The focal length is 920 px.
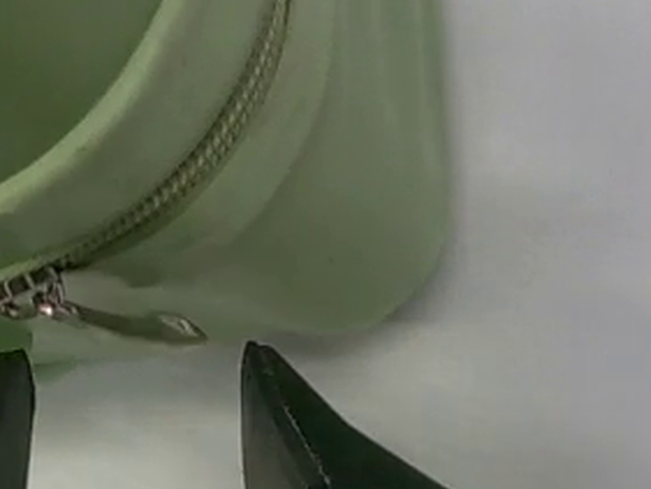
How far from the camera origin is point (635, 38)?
0.247 m

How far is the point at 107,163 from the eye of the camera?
10.9cm

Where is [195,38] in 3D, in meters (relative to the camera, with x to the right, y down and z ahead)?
(-0.016, -0.025, 0.108)

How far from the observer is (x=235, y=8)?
0.374ft

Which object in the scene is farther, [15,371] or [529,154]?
[529,154]

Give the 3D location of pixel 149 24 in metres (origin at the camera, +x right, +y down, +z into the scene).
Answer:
(-0.020, -0.025, 0.104)

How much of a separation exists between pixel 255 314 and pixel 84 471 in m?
0.126

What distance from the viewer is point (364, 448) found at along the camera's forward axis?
0.336ft

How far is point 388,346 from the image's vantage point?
0.254 meters

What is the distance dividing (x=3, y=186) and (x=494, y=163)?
16.9cm

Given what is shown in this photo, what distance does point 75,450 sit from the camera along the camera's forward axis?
28.4cm

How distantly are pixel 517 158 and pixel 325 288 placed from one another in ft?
0.288

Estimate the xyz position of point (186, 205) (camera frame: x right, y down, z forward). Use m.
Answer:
(-0.020, -0.005, 0.126)

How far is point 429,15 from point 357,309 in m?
0.086

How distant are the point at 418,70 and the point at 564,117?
1.97 inches

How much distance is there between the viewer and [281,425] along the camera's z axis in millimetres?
108

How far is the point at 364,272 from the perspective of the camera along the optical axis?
19.6cm

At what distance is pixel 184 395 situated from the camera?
0.273 m
